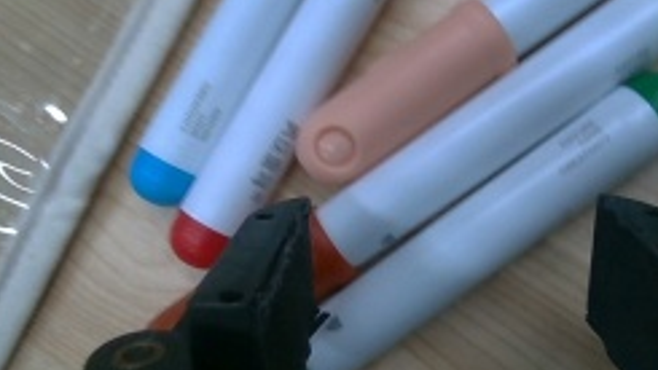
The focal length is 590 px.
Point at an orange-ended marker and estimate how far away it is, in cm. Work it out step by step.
Pixel: (535, 100)
Edge pixels: (484, 89), (526, 148)
Size in the image = sqrt((526 - 484)^2 + (148 - 89)^2) = 72 px
Real size ≈ 1.4 cm
Depth = focal length * real size / size in the image = 590 * 1.4 / 72 = 11.5 cm
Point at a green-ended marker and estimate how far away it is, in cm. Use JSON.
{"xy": [508, 210], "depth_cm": 11.0}
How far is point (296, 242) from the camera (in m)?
0.085
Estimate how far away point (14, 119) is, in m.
0.142
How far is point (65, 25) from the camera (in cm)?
14.3
